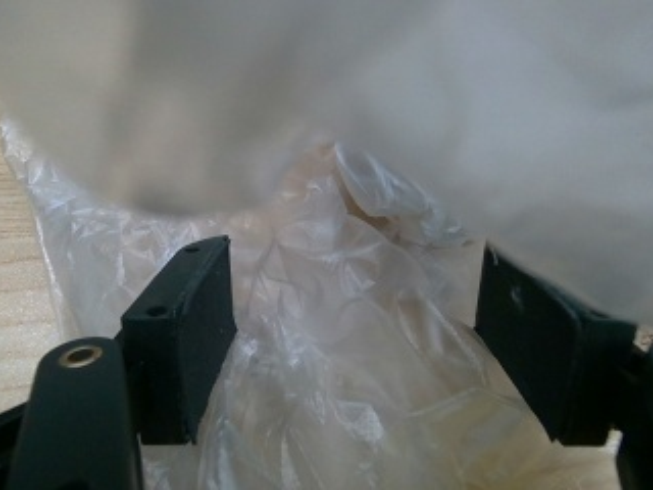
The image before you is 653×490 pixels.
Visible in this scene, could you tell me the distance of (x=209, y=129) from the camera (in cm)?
12.9

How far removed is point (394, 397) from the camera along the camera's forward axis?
0.088m

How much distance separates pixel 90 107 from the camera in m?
0.129

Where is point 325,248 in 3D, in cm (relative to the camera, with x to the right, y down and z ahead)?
(0.0, 0.1, 10.2)

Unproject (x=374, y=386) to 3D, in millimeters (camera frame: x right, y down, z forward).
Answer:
(10, 28, 89)

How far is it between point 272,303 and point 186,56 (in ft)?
0.288

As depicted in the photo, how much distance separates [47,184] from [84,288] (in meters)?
0.032

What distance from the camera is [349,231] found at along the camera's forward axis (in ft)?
0.352

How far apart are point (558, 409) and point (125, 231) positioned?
0.093m

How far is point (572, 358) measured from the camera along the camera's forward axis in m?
0.069

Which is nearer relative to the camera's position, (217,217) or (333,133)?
(217,217)

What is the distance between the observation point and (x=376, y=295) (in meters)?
0.098

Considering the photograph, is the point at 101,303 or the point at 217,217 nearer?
the point at 101,303

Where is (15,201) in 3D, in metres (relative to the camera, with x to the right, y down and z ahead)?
(-0.083, -0.012, 0.115)

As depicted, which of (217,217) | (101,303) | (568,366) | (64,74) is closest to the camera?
(568,366)

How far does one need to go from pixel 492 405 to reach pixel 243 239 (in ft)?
0.211

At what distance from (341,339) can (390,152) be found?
61 millimetres

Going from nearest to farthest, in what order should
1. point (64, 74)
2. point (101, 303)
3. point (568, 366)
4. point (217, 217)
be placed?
point (568, 366)
point (101, 303)
point (217, 217)
point (64, 74)

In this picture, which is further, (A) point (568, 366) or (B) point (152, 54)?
(B) point (152, 54)

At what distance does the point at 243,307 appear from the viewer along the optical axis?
9.5 centimetres

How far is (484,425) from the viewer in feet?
0.287

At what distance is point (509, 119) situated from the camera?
0.123 m

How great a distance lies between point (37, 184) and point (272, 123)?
6.4cm
